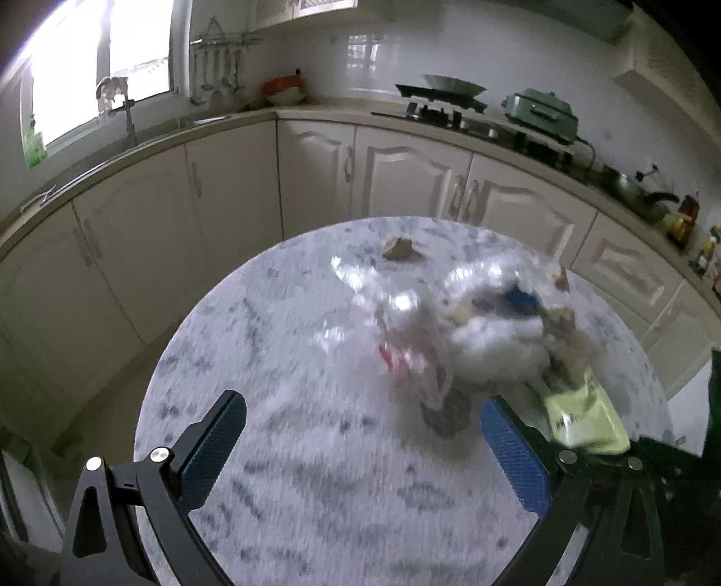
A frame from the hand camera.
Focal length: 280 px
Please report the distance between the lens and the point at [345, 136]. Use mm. approximately 871 mm
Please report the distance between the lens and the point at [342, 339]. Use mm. approximately 236 mm
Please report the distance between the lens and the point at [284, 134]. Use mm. approximately 996 mm
